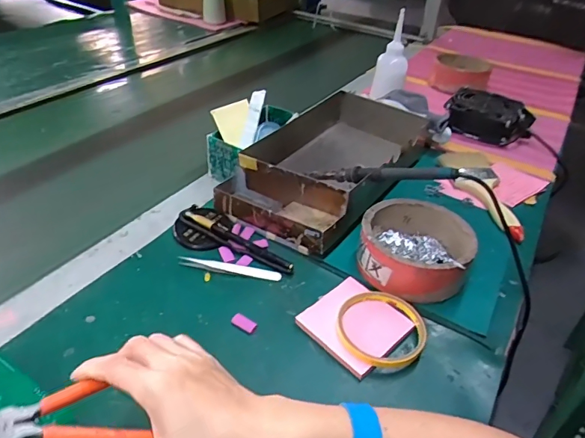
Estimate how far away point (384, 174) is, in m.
0.546
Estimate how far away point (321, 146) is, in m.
0.608
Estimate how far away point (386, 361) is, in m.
0.432
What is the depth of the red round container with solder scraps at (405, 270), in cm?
51.8
